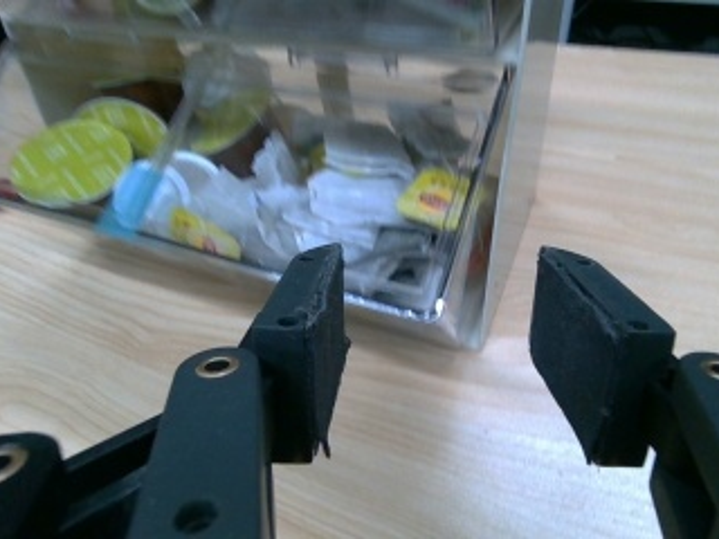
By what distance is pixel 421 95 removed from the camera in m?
0.22

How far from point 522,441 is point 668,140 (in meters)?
0.25

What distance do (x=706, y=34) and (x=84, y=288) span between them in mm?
2188

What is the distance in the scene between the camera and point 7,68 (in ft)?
0.87

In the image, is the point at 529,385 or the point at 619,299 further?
the point at 529,385

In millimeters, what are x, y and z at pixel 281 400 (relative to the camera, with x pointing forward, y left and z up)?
(77, 12, -20)

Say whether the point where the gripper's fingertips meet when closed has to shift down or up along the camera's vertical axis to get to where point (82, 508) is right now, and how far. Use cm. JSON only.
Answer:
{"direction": "down", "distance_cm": 2.3}

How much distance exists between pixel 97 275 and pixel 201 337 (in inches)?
3.79

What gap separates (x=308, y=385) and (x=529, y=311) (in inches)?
7.66

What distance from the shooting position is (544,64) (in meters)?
0.21

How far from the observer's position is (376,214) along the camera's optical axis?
0.658 ft

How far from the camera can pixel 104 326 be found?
28.3 centimetres

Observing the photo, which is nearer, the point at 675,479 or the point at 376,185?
the point at 675,479

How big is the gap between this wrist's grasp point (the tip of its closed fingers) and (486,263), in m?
0.11

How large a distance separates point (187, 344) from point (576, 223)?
231mm

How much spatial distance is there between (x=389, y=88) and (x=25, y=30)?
192mm

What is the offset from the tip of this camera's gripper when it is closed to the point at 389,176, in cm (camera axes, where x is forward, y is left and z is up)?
(10.3, 0.4, 4.7)

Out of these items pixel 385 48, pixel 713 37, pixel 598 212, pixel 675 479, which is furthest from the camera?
pixel 713 37

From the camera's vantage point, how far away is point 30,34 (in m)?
0.26

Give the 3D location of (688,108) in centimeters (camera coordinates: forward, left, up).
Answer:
(34.7, -24.8, 12.2)

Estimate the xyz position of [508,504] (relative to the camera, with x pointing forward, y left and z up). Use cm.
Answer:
(18.5, -5.8, -9.1)

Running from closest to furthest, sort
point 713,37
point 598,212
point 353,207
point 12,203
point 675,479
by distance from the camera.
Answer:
point 675,479, point 353,207, point 12,203, point 598,212, point 713,37

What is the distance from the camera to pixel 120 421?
239 mm

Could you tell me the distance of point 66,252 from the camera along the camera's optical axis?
1.093 ft

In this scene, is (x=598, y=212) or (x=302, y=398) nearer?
(x=302, y=398)

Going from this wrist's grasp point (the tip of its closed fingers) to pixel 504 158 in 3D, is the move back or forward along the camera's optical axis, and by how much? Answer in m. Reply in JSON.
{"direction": "forward", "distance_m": 0.063}

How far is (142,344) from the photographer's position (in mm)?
269
